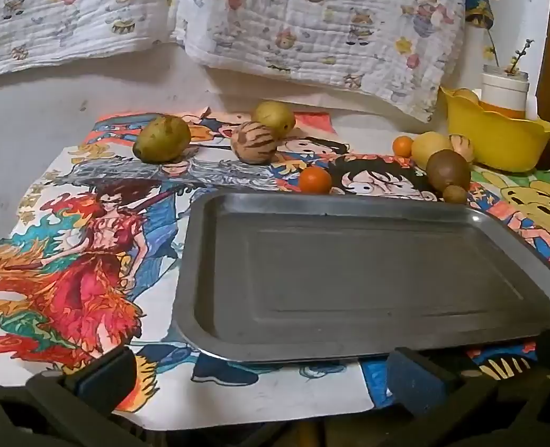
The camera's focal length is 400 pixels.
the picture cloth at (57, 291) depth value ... 0.237 m.
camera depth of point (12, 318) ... 0.187 m.
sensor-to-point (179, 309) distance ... 0.208 m.
